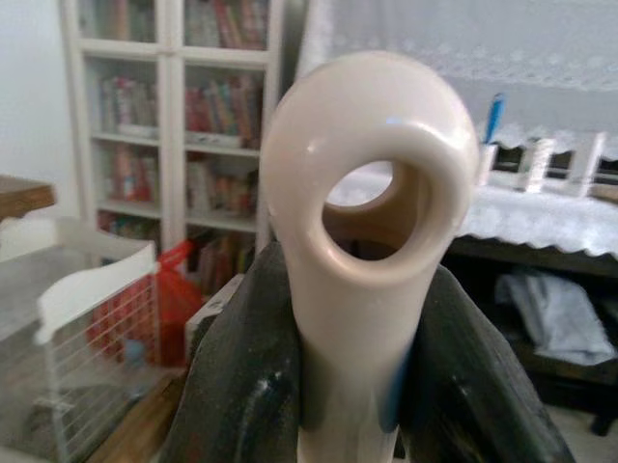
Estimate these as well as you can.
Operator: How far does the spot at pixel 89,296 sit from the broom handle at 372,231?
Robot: 875 mm.
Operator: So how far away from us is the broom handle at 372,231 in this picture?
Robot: 72 mm.
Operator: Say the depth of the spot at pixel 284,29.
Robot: 1111 mm.
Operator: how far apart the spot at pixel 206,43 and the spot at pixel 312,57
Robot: 444 mm.
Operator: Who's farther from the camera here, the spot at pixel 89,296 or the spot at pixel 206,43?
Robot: The spot at pixel 206,43.
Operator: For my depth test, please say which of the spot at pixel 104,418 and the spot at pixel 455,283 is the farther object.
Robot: The spot at pixel 104,418.
